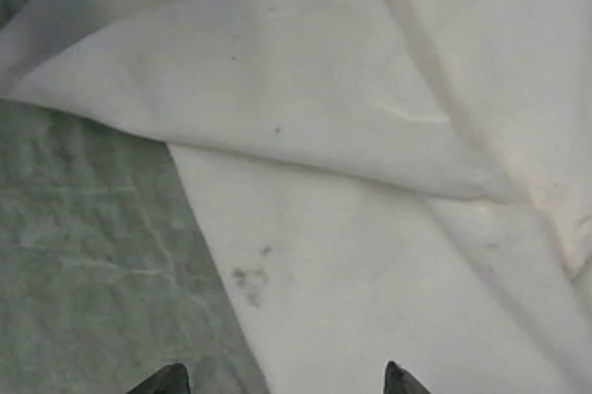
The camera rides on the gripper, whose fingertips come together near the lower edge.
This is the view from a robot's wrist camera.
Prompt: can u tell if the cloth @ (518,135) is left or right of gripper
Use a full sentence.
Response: The cloth @ (518,135) is positioned to the gripper's right.

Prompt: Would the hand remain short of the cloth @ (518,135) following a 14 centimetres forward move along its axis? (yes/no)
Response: no

